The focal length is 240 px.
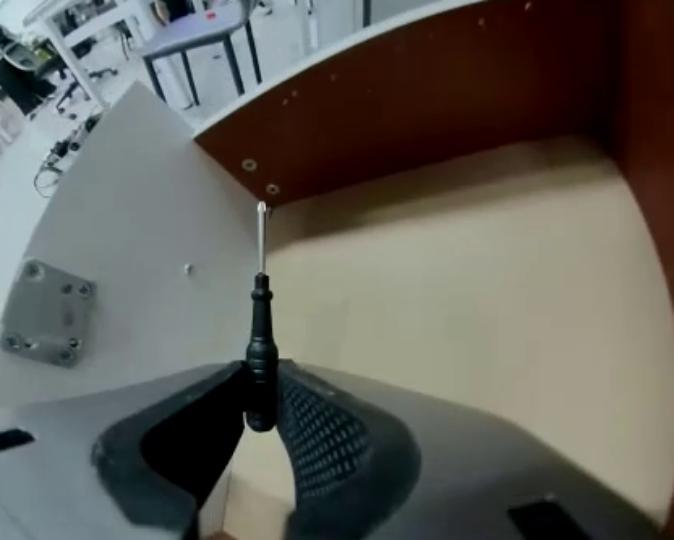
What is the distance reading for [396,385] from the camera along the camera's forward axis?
0.13 m

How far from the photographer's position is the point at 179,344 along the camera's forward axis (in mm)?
120

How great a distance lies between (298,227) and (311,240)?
0.061 feet

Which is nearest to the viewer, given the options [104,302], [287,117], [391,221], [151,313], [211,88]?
[104,302]

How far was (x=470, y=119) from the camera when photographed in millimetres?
131

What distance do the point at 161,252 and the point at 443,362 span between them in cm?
16.5

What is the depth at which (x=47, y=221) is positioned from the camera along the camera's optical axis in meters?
0.06

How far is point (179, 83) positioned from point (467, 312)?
4.352 feet

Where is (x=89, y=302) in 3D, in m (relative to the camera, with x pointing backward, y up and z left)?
(-0.073, -0.018, 0.107)

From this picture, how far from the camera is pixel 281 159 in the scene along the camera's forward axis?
161 millimetres

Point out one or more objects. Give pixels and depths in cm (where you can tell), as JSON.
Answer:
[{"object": "screwdriver", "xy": [260, 318]}, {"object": "small metal plate", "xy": [46, 315], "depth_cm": 5.3}]

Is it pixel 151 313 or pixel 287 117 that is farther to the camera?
pixel 287 117

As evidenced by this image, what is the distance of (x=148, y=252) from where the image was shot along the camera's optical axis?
0.11m

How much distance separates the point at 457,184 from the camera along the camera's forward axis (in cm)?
15.3

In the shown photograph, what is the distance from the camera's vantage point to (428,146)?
0.499 feet

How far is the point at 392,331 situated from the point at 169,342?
0.13 metres

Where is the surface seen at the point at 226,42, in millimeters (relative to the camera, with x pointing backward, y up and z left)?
(-482, 660, 278)

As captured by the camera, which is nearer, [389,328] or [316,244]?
[389,328]
